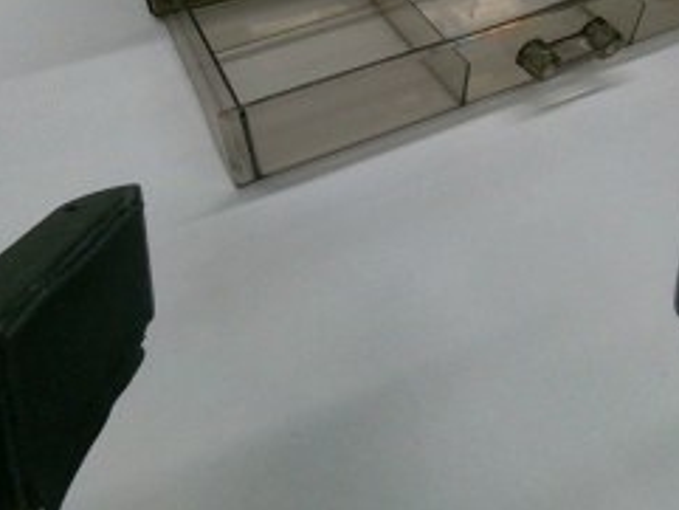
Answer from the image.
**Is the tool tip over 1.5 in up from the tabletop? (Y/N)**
Y

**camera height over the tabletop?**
~5 in

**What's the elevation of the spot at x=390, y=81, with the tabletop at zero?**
~1 in

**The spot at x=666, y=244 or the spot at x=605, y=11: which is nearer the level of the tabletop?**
the spot at x=666, y=244

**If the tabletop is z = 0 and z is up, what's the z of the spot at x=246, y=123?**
~1 in

